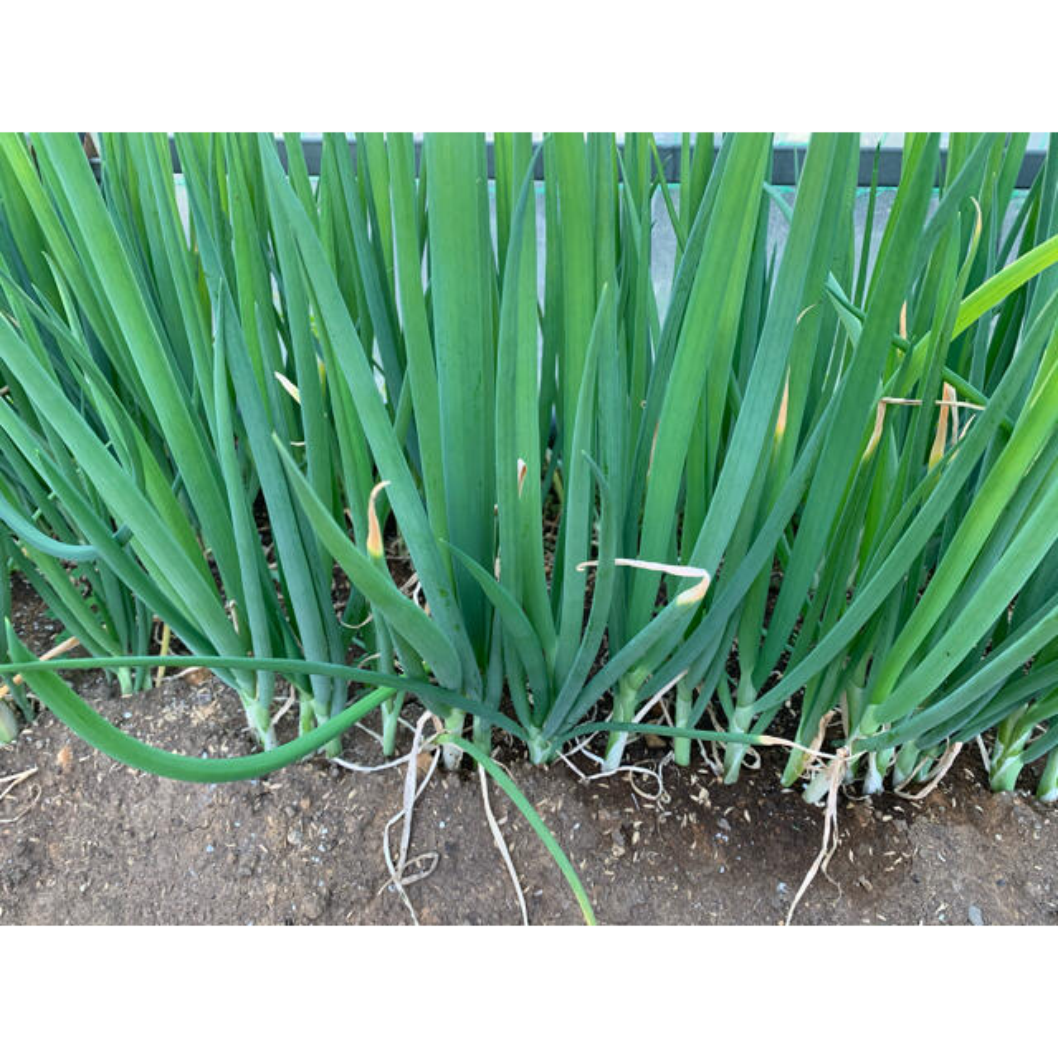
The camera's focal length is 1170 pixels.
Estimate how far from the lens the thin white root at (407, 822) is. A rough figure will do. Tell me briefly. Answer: That's 52 cm.
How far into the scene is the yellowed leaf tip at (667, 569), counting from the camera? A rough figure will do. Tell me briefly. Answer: Maybe 42 cm.
